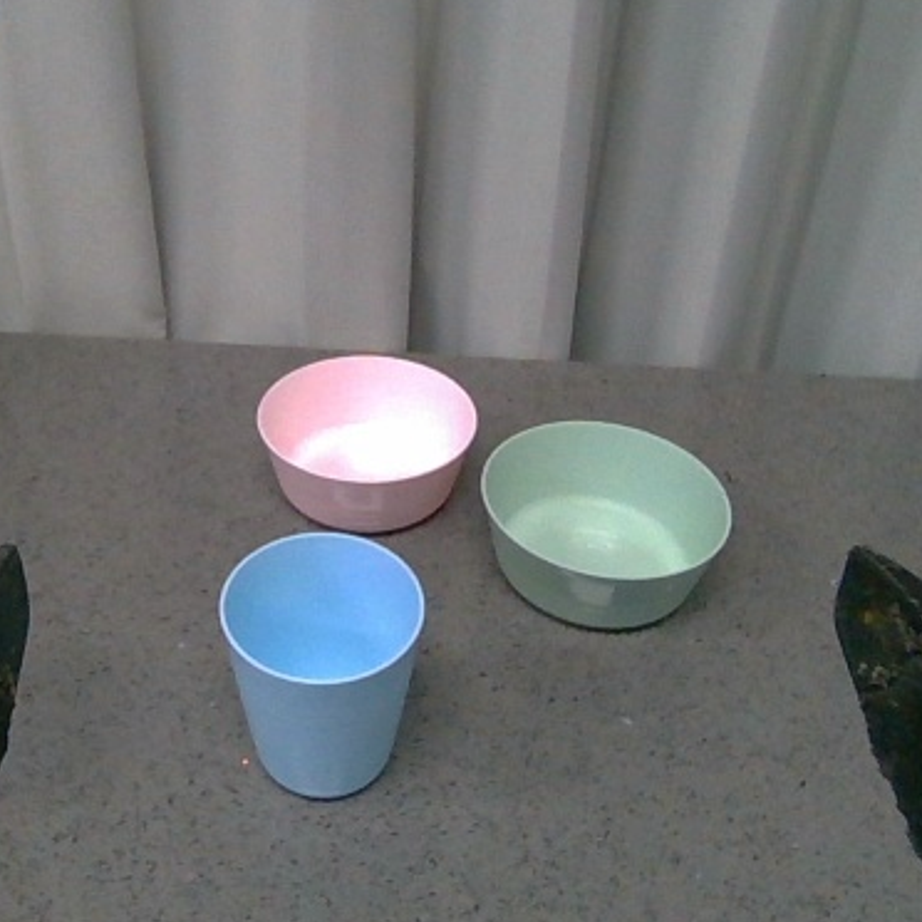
<question>What's the biggest dimension of the cup @ (320, 610)?</question>
<answer>The maximum extent of the cup @ (320, 610) is roughly 100 millimeters.</answer>
<question>How wide is the cup @ (320, 610), so I know how far to open the claw?</question>
<answer>The cup @ (320, 610) measures 63 millimeters across.</answer>
<question>At what distance from the camera does the cup @ (320, 610) appear?</question>
<answer>The range from the camera to the cup @ (320, 610) is 413 millimeters.</answer>
